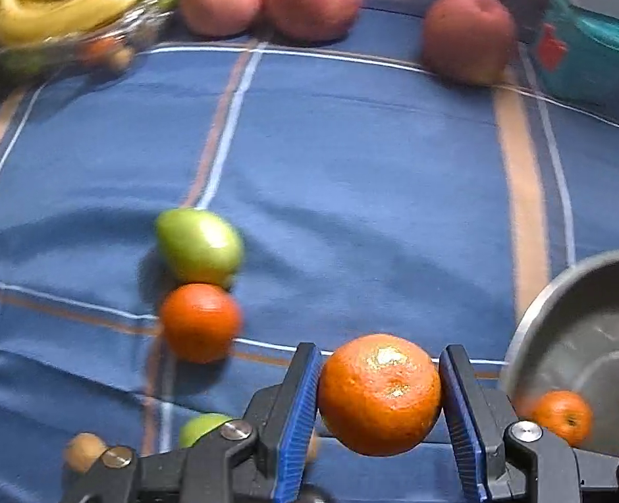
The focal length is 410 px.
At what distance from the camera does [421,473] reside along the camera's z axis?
0.582 ft

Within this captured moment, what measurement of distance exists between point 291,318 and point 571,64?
29.7 centimetres

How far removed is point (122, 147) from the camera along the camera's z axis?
25.8 cm

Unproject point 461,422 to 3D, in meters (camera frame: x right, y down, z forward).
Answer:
(0.033, 0.039, 0.080)

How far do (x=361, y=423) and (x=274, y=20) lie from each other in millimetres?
304

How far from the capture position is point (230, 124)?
264mm

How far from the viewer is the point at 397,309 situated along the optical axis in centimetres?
21.2

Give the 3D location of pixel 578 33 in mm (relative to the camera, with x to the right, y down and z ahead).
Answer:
(204, -174, 231)

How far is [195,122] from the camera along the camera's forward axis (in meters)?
0.265

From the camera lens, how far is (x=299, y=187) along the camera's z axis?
0.796 feet

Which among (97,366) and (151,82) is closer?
(97,366)

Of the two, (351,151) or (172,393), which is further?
(351,151)

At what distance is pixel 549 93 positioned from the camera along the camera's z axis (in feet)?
0.955

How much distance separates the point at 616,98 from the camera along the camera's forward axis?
0.296 meters

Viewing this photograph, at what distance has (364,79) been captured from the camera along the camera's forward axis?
281mm

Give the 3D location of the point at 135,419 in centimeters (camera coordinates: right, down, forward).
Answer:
(-9.5, 8.7, 18.8)

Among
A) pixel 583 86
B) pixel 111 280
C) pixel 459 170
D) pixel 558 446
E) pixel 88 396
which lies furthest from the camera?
pixel 583 86

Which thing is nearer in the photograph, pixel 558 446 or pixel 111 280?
pixel 558 446

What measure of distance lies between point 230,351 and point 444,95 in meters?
0.232

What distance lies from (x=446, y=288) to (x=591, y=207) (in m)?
0.136

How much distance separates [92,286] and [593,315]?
0.308 metres

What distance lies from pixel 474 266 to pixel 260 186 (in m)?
0.136

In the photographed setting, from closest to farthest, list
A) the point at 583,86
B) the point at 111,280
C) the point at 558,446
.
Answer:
the point at 558,446, the point at 111,280, the point at 583,86
